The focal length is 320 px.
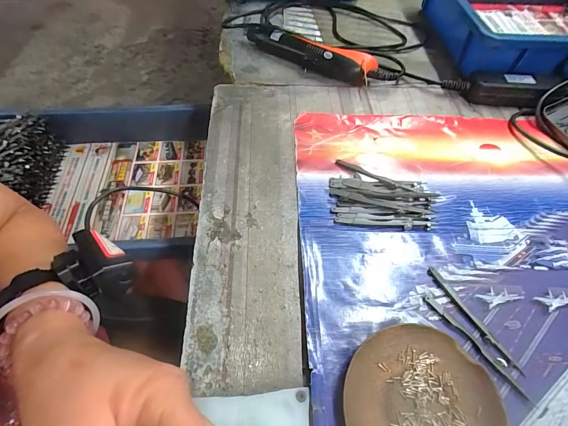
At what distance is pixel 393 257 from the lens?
0.312 meters

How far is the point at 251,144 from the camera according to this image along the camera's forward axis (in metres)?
0.403

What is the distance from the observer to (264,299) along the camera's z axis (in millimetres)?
289

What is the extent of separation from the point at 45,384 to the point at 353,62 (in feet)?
1.539

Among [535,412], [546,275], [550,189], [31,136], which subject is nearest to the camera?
[535,412]

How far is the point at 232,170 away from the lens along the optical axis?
374mm

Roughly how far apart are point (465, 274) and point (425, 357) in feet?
0.318

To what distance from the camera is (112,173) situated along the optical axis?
60.3 centimetres

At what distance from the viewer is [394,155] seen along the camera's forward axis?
1.293ft

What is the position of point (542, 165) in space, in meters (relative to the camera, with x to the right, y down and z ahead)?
(0.317, -0.058, 0.385)

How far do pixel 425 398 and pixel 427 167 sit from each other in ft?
0.825

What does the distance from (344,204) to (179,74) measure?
1.594 metres

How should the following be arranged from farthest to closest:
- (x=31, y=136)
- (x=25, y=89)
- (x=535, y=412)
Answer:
(x=25, y=89) → (x=31, y=136) → (x=535, y=412)

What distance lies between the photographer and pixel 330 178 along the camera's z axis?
36.7 centimetres

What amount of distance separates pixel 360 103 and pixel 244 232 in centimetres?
25.9

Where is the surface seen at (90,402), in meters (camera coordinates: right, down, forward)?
(-0.095, 0.094, 0.164)

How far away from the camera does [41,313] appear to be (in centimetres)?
21.2

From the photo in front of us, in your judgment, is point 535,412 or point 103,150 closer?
point 535,412

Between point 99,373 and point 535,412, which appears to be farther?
point 535,412

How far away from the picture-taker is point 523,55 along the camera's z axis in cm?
42.9

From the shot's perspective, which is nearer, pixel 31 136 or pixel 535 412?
pixel 535 412

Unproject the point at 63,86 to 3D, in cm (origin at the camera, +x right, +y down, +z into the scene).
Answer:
(-104.8, -60.3, 158.1)

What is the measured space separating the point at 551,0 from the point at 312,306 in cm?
77.8
